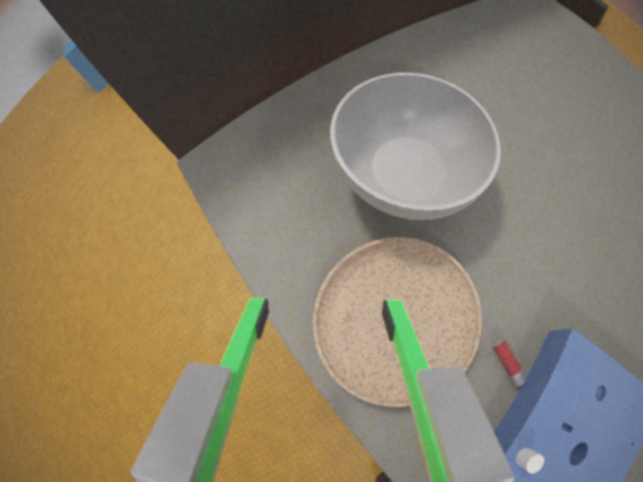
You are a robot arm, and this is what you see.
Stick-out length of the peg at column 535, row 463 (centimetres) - 2.2 cm
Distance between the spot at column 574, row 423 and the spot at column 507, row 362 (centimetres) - 9.9 cm
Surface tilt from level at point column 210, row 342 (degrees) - 0°
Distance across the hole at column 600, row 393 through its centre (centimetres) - 1.6 cm
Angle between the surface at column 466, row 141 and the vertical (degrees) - 34°
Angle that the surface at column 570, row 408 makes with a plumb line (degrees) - 90°
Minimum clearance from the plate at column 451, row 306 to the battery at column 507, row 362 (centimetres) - 2.1 cm
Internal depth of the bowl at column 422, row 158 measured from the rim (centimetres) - 6.6 cm
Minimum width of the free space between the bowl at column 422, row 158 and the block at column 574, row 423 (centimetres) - 15.6 cm
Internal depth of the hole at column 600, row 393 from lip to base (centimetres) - 0.6 cm
